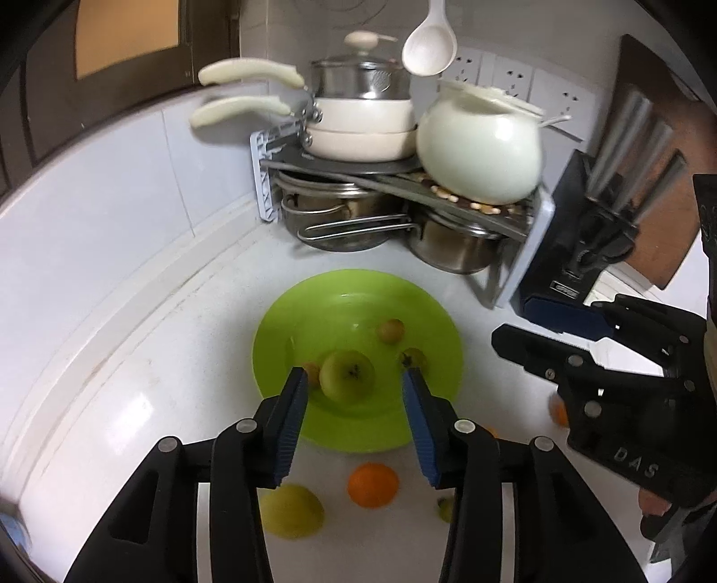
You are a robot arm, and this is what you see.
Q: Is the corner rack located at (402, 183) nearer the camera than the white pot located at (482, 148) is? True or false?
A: false
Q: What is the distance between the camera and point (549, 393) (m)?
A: 0.260 m
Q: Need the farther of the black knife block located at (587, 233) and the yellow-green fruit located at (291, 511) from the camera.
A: the black knife block
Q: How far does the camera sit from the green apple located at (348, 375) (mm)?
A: 225 mm
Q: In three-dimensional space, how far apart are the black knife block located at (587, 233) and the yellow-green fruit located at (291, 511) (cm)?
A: 37.4 cm
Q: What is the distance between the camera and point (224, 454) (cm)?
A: 6.1 cm
